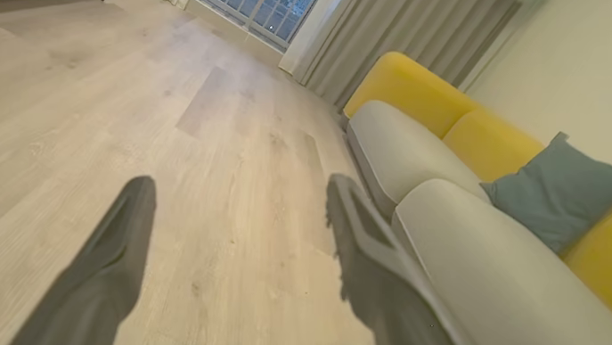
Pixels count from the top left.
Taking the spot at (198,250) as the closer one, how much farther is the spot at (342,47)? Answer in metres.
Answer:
~2.65 metres
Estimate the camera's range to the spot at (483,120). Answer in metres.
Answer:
~2.79 metres
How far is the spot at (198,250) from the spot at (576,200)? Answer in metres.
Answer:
~1.51 metres
